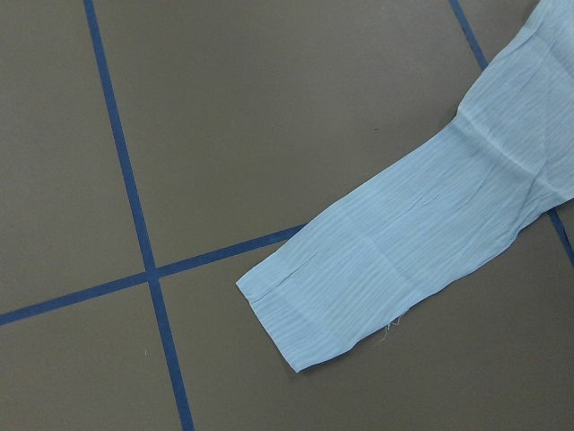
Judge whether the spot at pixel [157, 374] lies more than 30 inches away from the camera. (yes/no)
No
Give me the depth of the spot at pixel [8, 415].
Depth: 14.1 inches.
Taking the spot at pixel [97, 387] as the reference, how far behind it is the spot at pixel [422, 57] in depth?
My estimate is 3.7 inches.
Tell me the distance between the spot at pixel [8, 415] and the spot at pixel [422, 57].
Looks like 20.9 inches.
